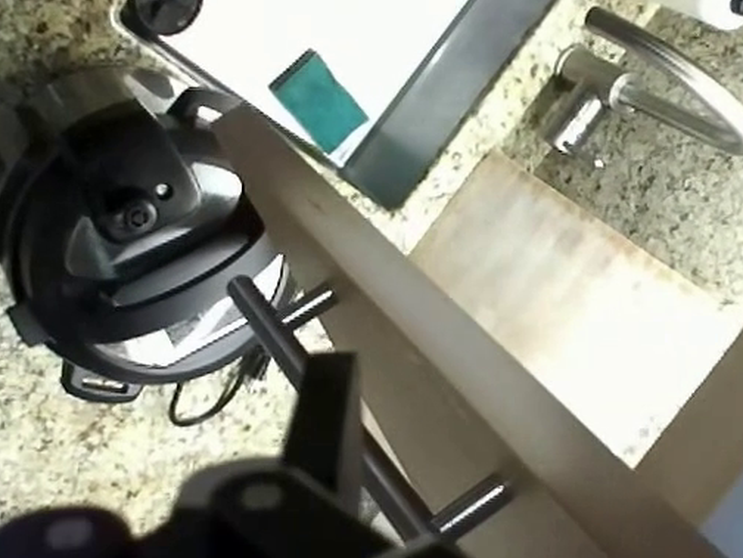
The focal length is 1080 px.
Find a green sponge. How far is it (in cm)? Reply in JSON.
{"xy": [305, 89], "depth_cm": 125.7}
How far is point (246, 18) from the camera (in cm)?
120.1
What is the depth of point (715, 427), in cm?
67.3
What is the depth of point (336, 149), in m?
1.30
